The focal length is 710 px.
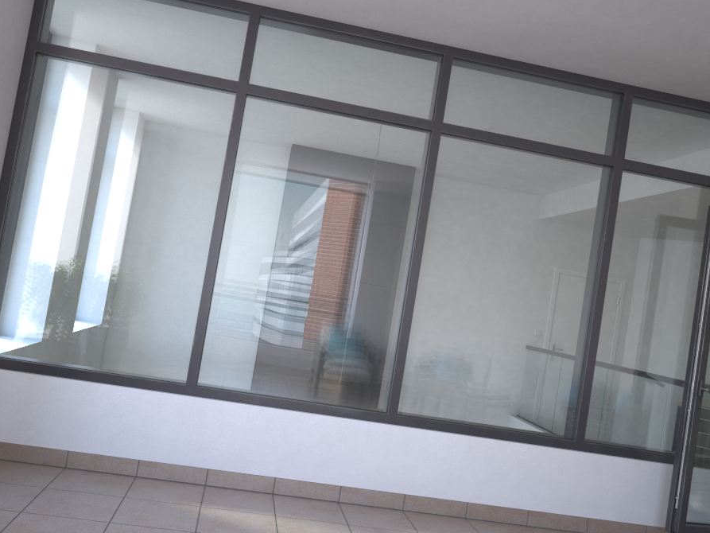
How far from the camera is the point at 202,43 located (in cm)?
426

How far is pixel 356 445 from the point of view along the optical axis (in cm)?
427

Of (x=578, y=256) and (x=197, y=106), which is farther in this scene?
(x=578, y=256)

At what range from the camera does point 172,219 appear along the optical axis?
4206 mm

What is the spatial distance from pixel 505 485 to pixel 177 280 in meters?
2.38

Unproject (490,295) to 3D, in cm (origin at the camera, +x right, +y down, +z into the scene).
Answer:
(86, 18, 450)

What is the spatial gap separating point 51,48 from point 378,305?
8.11 feet

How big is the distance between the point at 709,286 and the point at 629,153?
3.26ft

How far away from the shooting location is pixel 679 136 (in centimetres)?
473

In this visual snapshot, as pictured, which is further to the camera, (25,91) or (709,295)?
(709,295)

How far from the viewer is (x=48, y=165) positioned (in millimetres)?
4106

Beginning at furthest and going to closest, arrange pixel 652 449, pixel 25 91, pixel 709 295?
pixel 652 449 > pixel 709 295 > pixel 25 91

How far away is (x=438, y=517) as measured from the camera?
428 cm

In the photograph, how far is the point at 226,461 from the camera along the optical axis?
4.15m

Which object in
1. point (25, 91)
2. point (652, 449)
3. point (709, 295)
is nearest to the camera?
point (25, 91)

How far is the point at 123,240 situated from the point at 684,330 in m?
3.63

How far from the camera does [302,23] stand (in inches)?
171

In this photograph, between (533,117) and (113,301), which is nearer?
(113,301)

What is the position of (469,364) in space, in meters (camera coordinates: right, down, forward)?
(0.72, 0.62, 4.46)

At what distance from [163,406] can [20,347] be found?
35.1 inches

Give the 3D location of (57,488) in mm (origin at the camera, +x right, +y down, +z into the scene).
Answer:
(-1541, 1151, 3626)

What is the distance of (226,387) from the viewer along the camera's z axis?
422cm

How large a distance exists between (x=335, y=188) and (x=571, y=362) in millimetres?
1881
